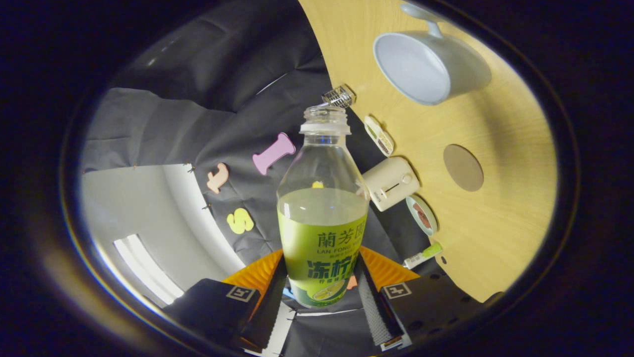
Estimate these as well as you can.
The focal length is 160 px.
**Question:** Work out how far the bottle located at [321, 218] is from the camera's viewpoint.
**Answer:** 3.2 inches or so.

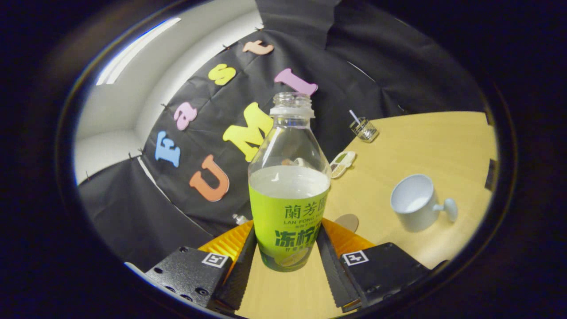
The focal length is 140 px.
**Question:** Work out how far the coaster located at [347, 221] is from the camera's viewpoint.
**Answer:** 11.9 inches or so.

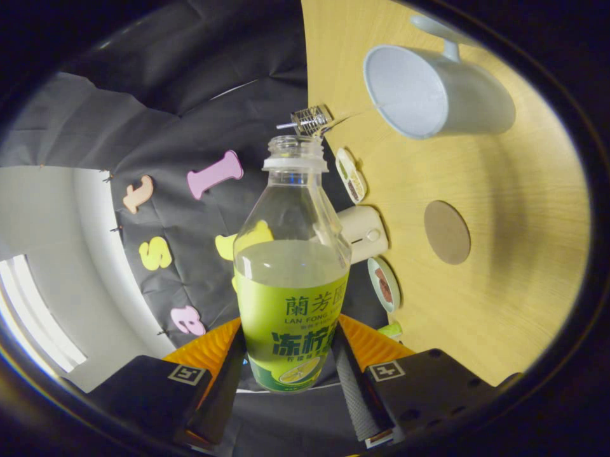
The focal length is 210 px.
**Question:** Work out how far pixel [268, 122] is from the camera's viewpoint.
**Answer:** 30.5 inches or so.

